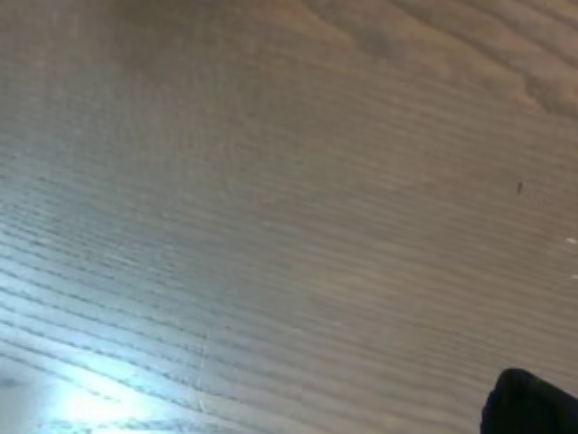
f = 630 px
(1) Is the separation between pixel [534, 235] and the camera under 0.4 metres? Return a boolean.
Solution: True
(2) the depth at pixel [150, 181], in m? Digits only.
Solution: 0.26
(3) Looking at this photo, what's the depth of pixel [0, 354], in m? Digits only.
Solution: 0.26
